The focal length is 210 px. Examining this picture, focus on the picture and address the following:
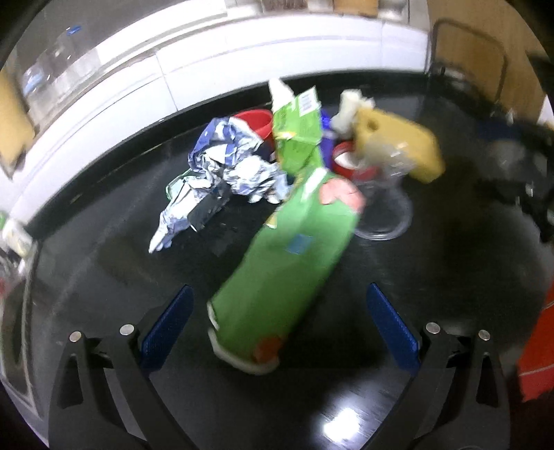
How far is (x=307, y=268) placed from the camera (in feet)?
0.371

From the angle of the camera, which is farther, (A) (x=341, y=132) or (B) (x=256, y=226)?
(A) (x=341, y=132)

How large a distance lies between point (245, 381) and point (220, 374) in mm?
19

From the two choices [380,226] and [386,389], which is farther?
[380,226]

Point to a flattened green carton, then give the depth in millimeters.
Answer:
(287, 262), 114 millimeters

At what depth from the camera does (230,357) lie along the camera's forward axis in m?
0.088

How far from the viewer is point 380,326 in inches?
3.51

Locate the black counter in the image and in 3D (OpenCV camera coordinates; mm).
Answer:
[104, 262], at (-208, 46, 190)

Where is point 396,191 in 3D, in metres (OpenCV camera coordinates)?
(0.122, -0.034, 0.193)

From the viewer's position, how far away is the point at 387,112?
0.957 ft

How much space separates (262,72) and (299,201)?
1.008 ft

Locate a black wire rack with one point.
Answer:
(467,51)

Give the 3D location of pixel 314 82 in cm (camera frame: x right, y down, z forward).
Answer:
(7.1, -26.9, 33.4)

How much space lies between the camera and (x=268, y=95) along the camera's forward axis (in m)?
0.328

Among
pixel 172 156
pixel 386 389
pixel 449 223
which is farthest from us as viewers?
pixel 172 156

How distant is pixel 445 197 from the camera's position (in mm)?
181

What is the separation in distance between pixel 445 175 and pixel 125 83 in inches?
19.04

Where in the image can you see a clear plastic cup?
[384, 211]

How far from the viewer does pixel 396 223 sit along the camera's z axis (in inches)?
6.80

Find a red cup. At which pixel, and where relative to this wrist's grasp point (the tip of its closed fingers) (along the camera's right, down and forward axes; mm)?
(256, 120), offset (-25, -162, 109)

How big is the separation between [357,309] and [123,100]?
0.425m

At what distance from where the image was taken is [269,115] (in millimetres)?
223
